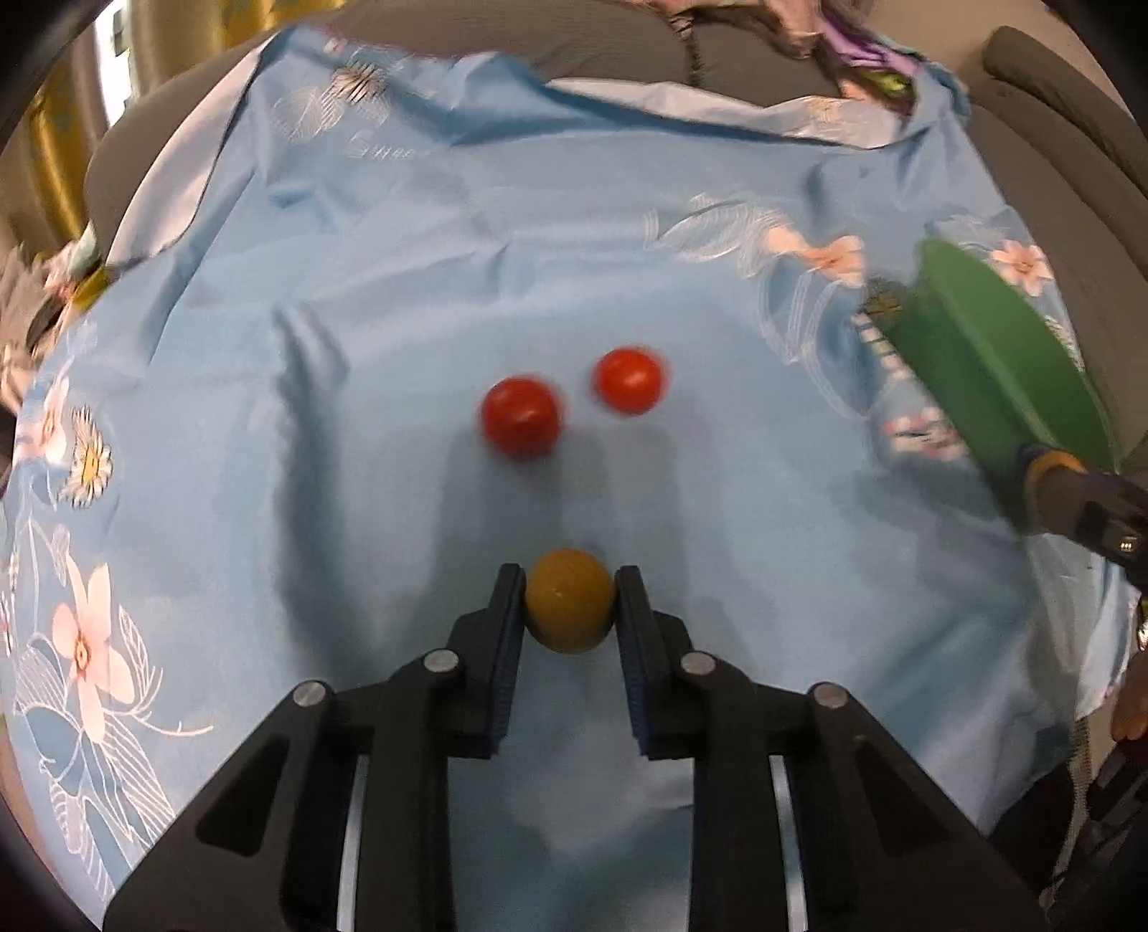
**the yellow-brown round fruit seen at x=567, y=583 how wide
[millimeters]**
22 millimeters.

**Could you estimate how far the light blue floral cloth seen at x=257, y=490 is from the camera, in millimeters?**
122 millimeters.

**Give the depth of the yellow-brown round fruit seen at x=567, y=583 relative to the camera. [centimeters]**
10.6 centimeters.

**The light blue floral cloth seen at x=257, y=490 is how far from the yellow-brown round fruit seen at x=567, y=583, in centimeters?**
11.0 centimeters.

